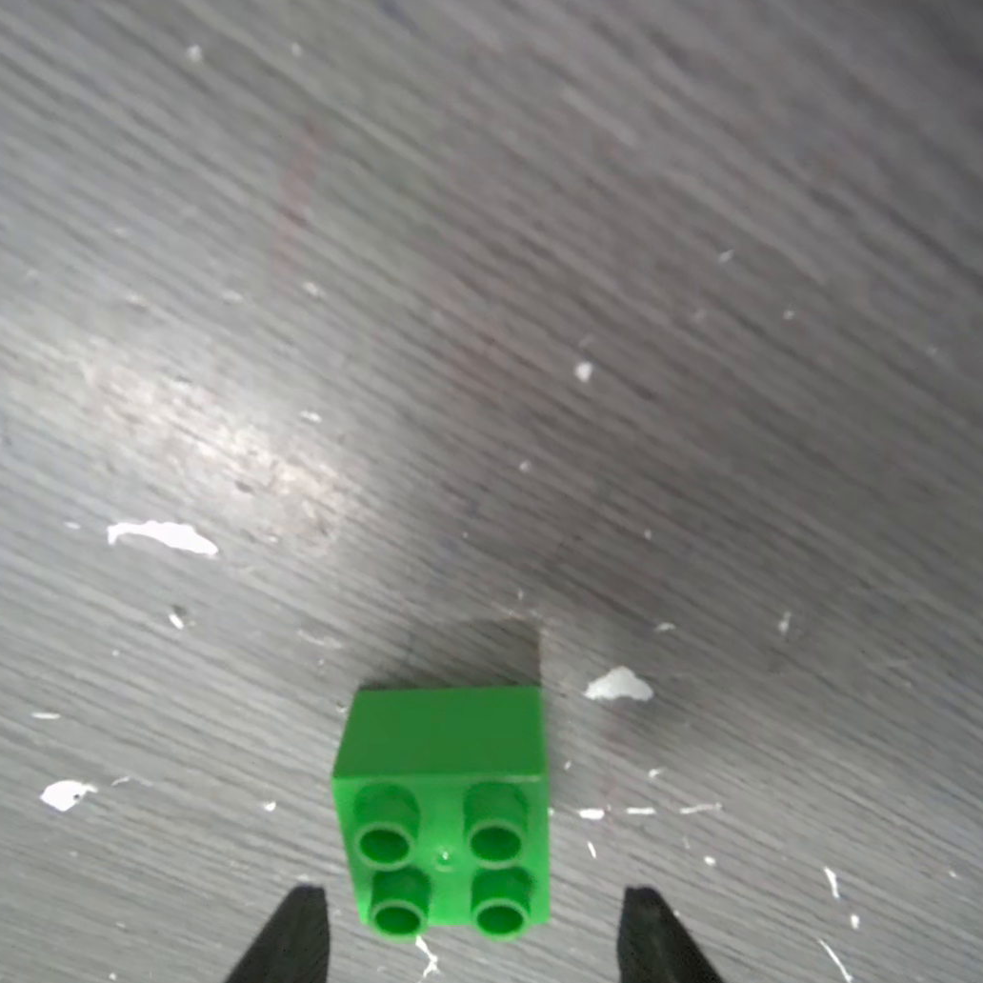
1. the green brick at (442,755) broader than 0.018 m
Yes
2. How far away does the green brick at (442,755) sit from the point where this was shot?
4 in
